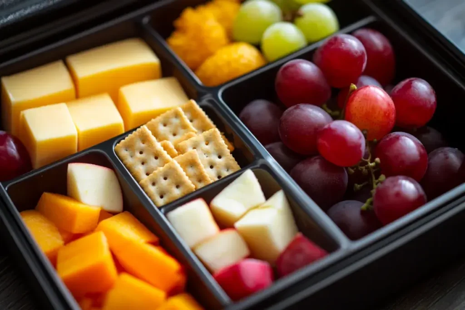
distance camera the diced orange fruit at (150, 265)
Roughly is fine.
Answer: ~0.27 m
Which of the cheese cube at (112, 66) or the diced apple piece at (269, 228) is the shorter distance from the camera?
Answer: The diced apple piece
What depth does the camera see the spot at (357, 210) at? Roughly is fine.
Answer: ~0.29 m
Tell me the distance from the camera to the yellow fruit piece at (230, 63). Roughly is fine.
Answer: ~0.33 m
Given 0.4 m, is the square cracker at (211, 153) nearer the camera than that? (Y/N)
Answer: Y
